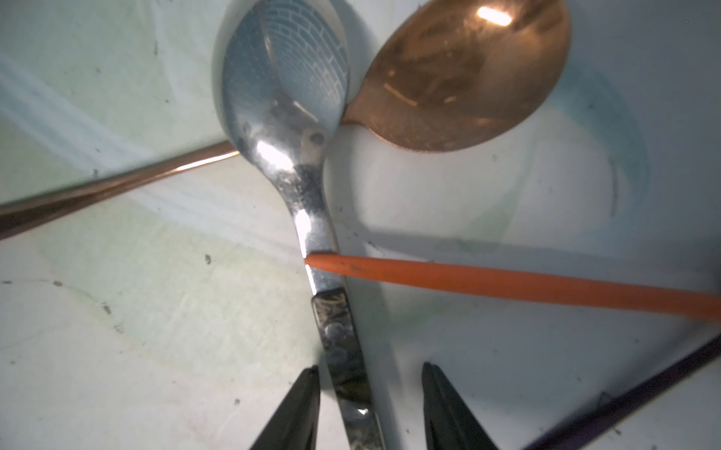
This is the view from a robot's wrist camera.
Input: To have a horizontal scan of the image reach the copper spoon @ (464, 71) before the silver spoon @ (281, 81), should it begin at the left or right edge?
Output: right
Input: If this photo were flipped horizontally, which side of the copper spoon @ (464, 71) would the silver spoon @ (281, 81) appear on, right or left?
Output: right
